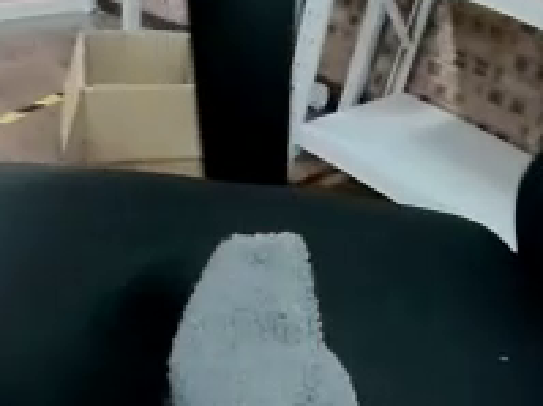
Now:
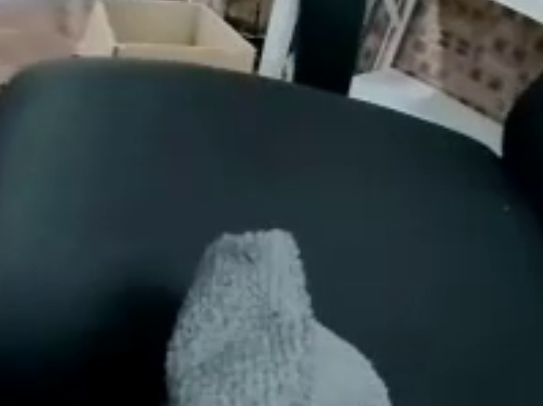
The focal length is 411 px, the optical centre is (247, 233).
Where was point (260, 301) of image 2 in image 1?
moved
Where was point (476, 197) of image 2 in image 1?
[458, 343]
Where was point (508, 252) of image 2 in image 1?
out of view
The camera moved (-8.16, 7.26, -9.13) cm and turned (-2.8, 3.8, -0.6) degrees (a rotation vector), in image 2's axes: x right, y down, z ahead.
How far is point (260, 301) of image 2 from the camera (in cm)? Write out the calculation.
Match in image 1: it moved, so can't triangulate
Depth by eye ≈ 9.4 cm
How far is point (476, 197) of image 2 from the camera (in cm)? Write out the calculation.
Match in image 1: (458, 343)
Lens distortion: too large to triangulate
Depth by eye ≈ 28.5 cm
